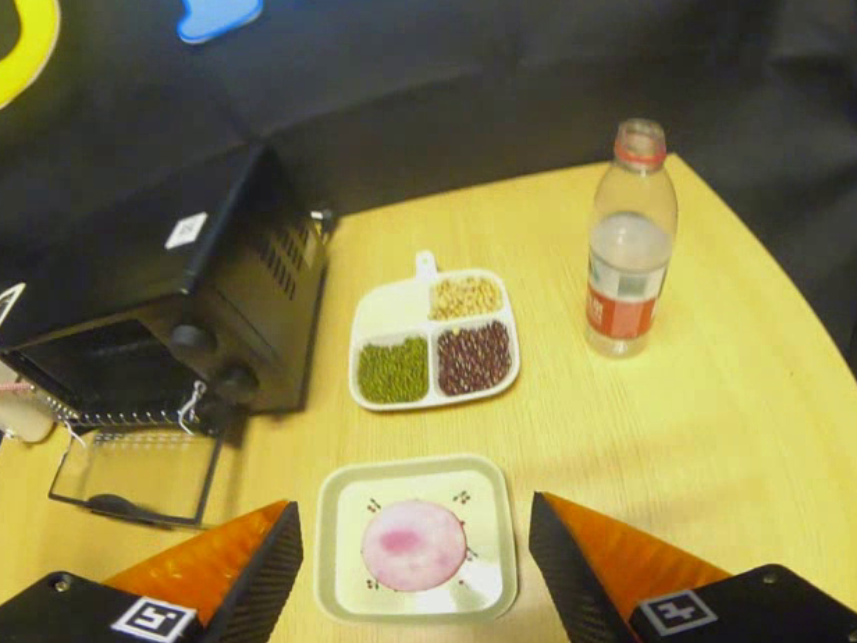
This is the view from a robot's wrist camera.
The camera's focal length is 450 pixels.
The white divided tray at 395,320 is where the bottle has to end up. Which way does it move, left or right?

left

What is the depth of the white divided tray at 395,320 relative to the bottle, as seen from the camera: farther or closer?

farther

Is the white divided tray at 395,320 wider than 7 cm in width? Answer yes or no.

yes

